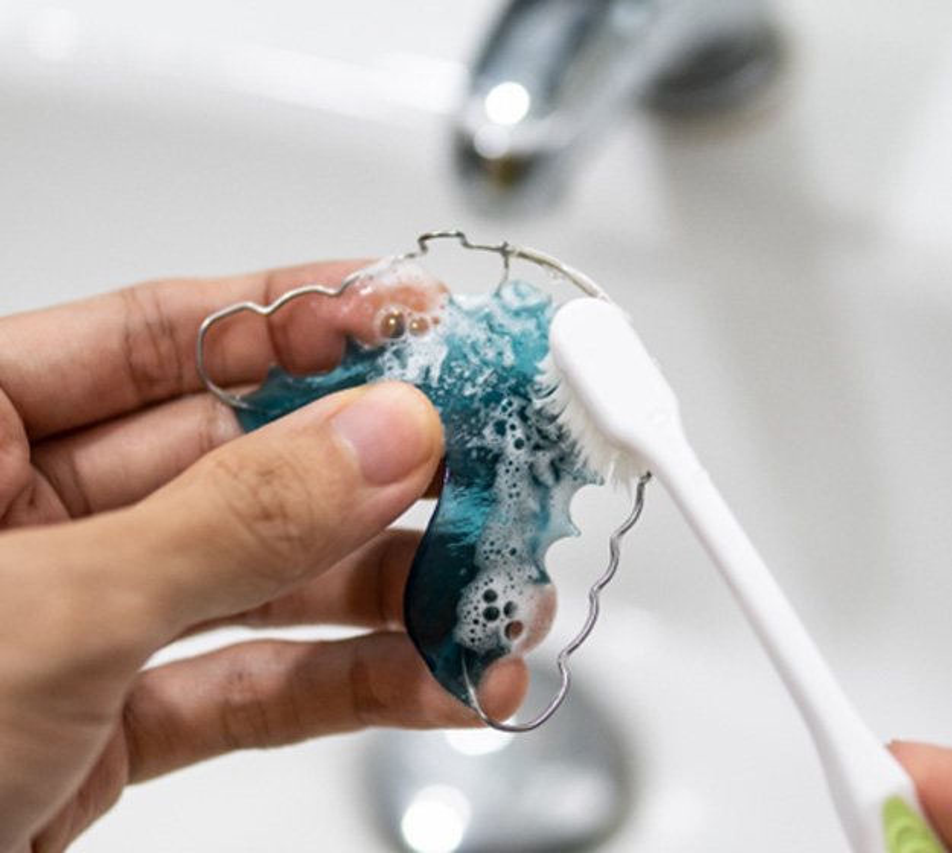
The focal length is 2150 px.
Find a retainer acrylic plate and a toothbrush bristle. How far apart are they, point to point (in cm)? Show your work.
Retainer acrylic plate: pixel (482, 442), depth ~ 28.1 cm
Toothbrush bristle: pixel (584, 428), depth ~ 27.0 cm
Gap in the image plane ~ 1.3 cm
Depth gap = 28.1 - 27.0 = 1.1 cm
Total distance = sqrt(gap in the image plane**2 + depth gap**2) = sqrt(1.3**2 + 1.1**2) = 1.7 cm
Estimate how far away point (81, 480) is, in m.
0.321
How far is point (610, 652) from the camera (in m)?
0.376
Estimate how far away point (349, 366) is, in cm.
29.5
